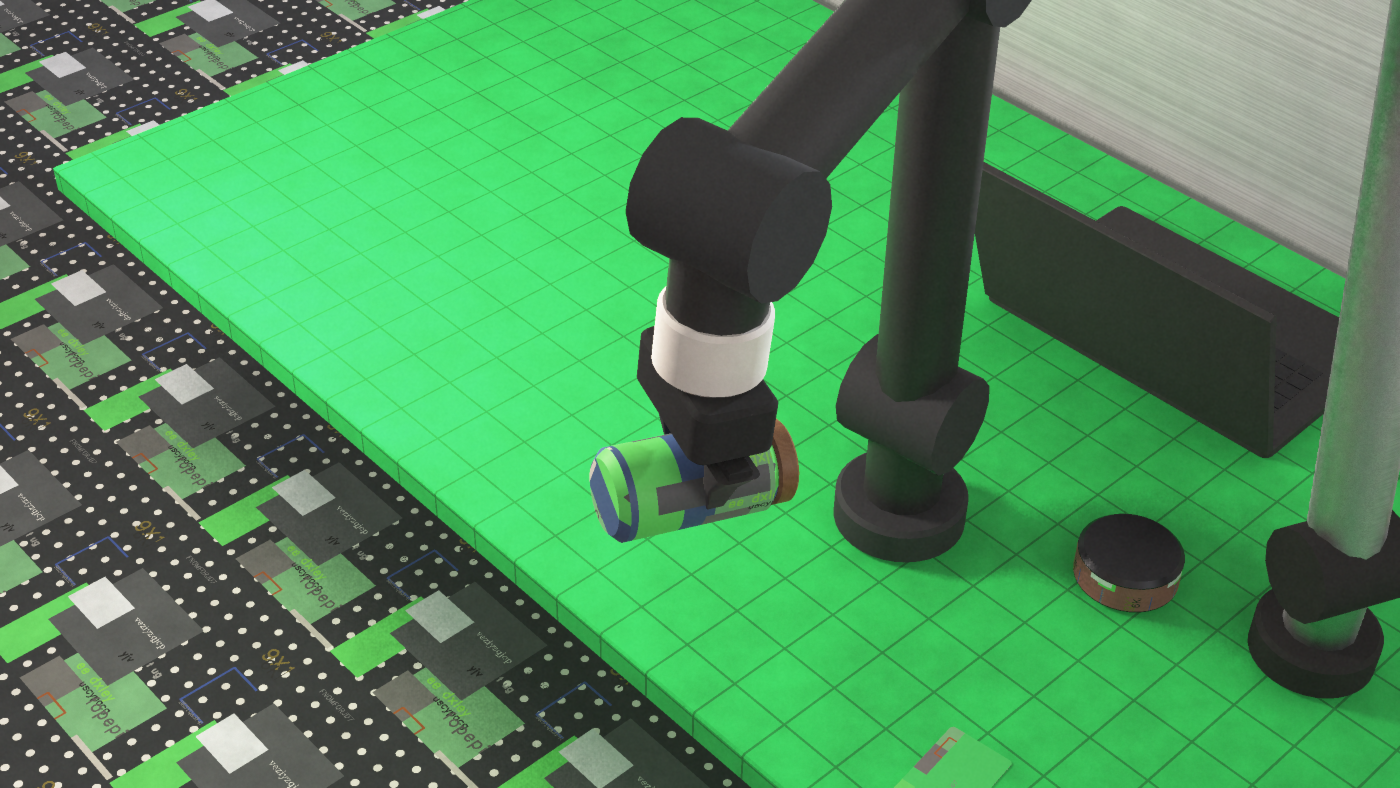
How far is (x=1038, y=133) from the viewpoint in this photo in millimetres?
2058

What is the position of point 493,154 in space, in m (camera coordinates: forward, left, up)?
(2.007, 0.217, 0.252)

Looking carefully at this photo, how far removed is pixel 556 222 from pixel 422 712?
66.1 cm

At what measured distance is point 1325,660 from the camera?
144.0 centimetres

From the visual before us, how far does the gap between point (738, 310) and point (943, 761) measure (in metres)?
0.44

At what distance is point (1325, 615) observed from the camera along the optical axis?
1.40 metres

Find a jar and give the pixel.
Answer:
(674, 486)

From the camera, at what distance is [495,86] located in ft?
6.92

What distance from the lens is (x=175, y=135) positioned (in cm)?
202.3

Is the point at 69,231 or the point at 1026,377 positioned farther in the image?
the point at 69,231

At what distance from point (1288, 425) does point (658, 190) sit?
801 mm

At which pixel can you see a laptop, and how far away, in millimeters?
(1158, 312), 1616 millimeters

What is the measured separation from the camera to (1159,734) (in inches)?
56.20

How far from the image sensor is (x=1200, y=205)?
1959 millimetres

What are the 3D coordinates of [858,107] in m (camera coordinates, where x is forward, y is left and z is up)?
(1.154, -0.096, 0.173)

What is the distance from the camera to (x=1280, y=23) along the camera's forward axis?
1.85 metres

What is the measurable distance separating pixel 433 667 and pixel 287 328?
64.9cm

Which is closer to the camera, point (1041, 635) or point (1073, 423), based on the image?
point (1041, 635)
